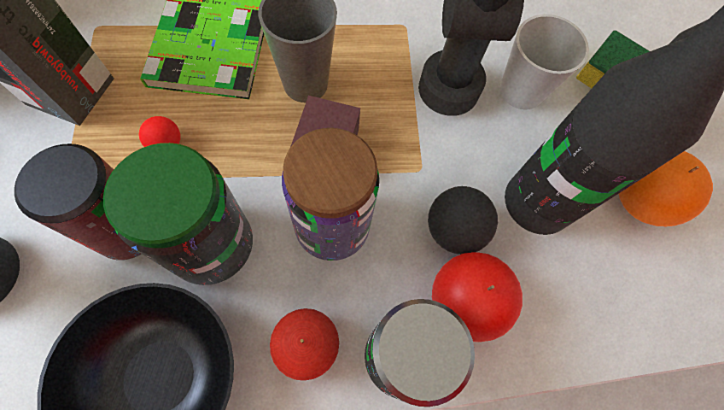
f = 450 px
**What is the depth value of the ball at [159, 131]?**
449 millimetres

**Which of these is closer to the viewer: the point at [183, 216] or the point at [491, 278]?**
the point at [183, 216]

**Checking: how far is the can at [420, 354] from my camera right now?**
318 millimetres

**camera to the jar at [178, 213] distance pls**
314 millimetres

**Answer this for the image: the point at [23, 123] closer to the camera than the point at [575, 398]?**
yep

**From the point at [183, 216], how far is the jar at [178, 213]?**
5 millimetres

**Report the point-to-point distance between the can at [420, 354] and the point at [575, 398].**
1153 millimetres

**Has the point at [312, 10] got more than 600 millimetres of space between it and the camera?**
nope

